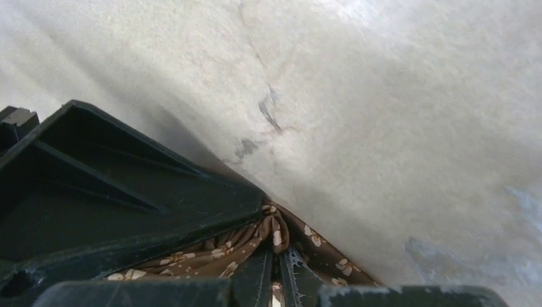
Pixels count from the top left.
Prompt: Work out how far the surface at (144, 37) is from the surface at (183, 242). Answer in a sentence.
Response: Between the surface at (144, 37) and the surface at (183, 242), the distance is 3.1 in.

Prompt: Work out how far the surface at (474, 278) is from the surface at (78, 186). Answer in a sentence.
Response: Between the surface at (474, 278) and the surface at (78, 186), the distance is 5.2 in.

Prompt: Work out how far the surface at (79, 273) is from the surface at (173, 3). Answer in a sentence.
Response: Between the surface at (79, 273) and the surface at (173, 3), the distance is 3.5 in.

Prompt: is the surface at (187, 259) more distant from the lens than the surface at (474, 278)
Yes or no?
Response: yes

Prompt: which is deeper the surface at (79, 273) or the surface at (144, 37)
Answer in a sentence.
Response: Of the surface at (79, 273) and the surface at (144, 37), the one farther from the camera is the surface at (144, 37).

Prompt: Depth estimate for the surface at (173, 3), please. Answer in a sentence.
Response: The camera is separated from the surface at (173, 3) by 4.5 in.

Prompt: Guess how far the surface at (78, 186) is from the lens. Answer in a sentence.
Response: Along the camera's viewing axis, the surface at (78, 186) is 4.7 in out.

